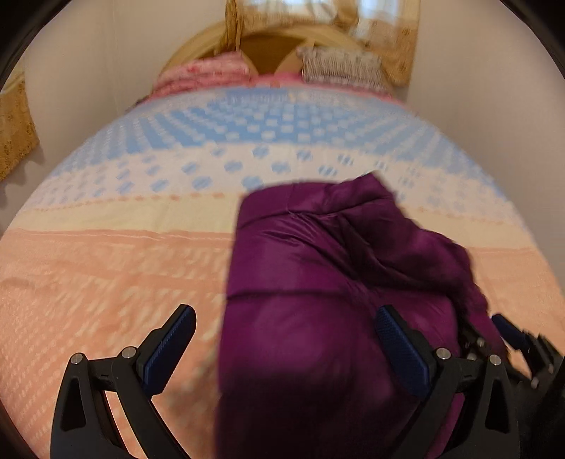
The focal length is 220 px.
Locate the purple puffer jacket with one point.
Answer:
(318, 300)

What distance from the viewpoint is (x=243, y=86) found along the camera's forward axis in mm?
860

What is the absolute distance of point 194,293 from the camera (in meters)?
0.184

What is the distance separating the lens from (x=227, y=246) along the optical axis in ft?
0.727

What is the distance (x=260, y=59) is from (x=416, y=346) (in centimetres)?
175.9

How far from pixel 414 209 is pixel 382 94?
4.154 feet

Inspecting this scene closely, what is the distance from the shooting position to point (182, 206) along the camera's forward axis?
0.260 meters

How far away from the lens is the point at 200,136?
1.340 ft

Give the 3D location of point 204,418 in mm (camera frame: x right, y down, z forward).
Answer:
(-59, 130, 113)

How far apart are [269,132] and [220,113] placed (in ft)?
0.795

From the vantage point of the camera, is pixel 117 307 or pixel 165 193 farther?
pixel 165 193

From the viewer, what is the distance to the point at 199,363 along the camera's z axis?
143mm

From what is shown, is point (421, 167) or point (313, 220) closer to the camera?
point (313, 220)

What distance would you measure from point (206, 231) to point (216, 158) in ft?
0.562

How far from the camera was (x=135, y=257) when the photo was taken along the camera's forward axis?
20.6 cm

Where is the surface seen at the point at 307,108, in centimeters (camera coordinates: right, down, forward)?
(6.8, -41.7, 57.9)

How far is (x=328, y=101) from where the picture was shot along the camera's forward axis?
685 mm
